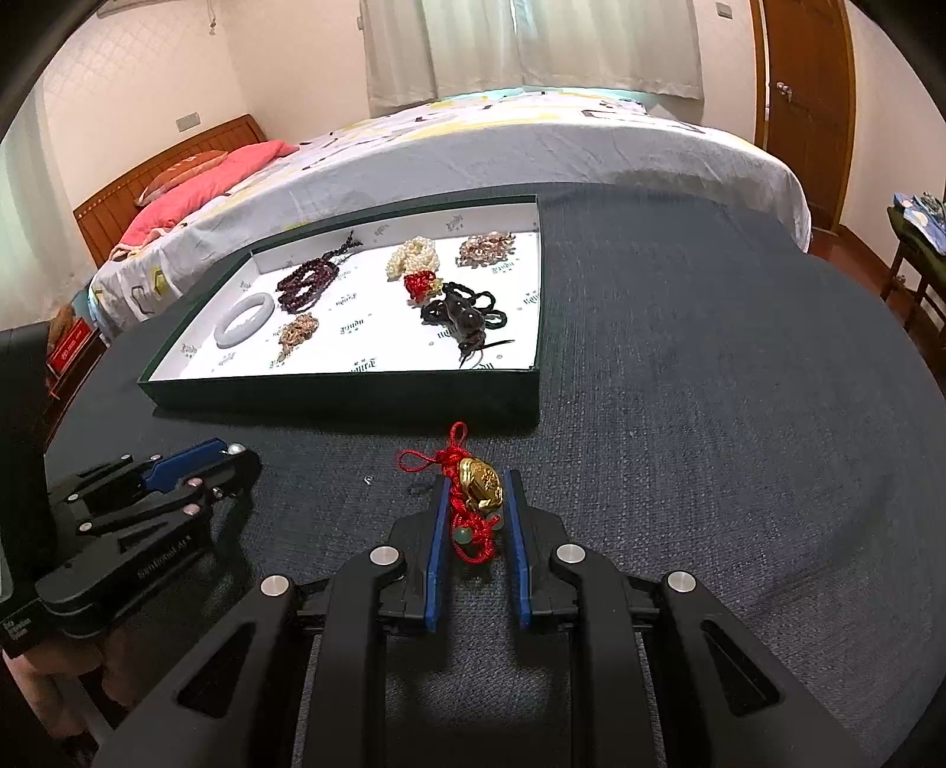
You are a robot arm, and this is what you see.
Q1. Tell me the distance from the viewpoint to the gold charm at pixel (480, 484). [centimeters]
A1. 12.0 cm

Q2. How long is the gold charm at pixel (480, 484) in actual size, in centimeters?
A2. 2.0 cm

